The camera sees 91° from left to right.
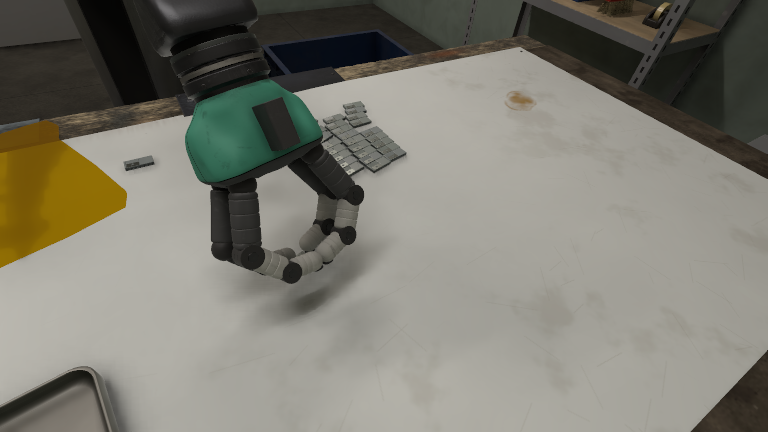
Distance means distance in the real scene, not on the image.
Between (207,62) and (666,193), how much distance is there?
0.525 m

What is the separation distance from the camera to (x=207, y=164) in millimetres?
245

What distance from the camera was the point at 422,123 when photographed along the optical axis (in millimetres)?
543

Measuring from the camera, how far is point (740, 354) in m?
0.323

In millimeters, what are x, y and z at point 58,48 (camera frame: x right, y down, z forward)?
(-1911, -983, 2218)

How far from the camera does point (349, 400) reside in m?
0.272

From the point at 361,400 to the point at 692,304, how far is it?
32.2 cm

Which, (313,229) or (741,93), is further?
(741,93)

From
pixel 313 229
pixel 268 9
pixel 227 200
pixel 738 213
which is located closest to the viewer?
pixel 227 200

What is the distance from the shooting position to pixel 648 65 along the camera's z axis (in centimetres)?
126.1

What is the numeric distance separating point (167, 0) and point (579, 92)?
64.1 centimetres

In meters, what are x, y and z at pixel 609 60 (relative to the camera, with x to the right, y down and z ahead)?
(1.041, -0.718, 1.745)

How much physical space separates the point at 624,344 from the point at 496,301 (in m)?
0.110

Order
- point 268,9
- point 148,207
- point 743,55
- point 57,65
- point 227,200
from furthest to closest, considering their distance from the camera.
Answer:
point 268,9 > point 57,65 > point 743,55 > point 148,207 > point 227,200

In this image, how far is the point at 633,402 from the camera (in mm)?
288

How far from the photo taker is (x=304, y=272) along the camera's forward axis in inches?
11.42

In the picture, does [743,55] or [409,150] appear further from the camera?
[743,55]

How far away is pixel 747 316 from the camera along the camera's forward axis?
13.84 inches

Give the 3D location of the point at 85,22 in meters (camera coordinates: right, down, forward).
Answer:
(-0.781, -0.506, 0.988)

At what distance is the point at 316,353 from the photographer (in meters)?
0.295

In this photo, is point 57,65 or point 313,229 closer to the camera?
point 313,229

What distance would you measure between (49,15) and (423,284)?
2948 millimetres

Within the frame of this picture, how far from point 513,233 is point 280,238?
0.794 feet
